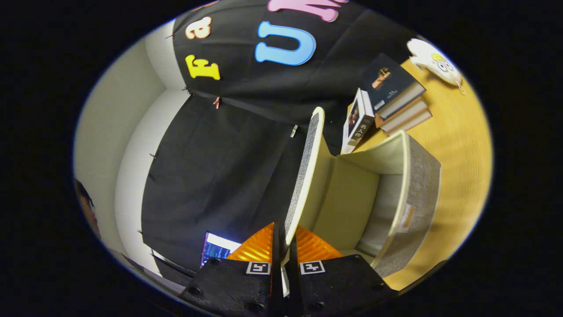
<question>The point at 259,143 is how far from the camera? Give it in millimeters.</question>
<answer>Seen from the camera, the point at 259,143 lies at a depth of 1128mm.</answer>
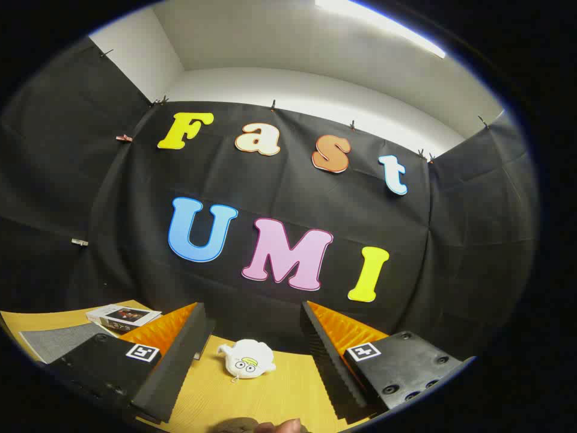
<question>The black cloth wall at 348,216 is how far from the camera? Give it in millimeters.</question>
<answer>Seen from the camera, the black cloth wall at 348,216 lies at a depth of 911mm.</answer>
